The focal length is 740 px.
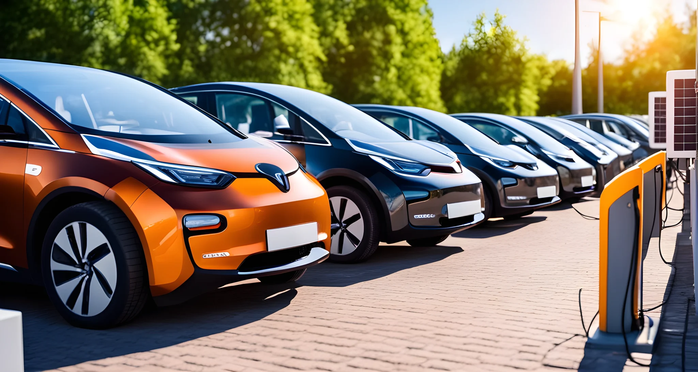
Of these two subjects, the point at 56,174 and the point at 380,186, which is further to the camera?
the point at 380,186

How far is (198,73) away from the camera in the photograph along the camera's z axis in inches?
1623

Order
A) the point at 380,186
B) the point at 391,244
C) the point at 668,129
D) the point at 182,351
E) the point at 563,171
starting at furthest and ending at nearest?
1. the point at 563,171
2. the point at 391,244
3. the point at 380,186
4. the point at 668,129
5. the point at 182,351

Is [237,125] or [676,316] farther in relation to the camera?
[237,125]

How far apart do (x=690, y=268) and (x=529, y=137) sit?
4.91 m

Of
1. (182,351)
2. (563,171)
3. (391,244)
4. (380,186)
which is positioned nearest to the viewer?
(182,351)

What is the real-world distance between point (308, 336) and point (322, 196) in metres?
1.13

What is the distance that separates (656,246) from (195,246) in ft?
16.8

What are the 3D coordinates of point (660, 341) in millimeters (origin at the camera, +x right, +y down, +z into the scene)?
(1718, 860, 4070)

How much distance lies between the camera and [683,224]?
9.17 meters

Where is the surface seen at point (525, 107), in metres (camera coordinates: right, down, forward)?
(11.73, -5.24, 49.16)

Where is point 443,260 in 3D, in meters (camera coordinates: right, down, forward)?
(0.87, 0.69, 6.77)

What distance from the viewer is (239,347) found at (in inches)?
160

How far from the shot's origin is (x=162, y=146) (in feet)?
14.7

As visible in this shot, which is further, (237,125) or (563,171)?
(563,171)

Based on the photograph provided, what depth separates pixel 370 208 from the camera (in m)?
6.46

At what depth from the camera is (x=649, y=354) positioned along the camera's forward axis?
383 centimetres

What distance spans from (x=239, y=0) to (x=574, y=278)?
127ft

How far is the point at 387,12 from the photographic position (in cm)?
4947

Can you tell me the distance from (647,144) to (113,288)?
14.5 metres

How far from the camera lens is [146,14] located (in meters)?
39.3

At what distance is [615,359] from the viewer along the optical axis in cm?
379

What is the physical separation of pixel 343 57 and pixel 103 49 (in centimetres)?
1789
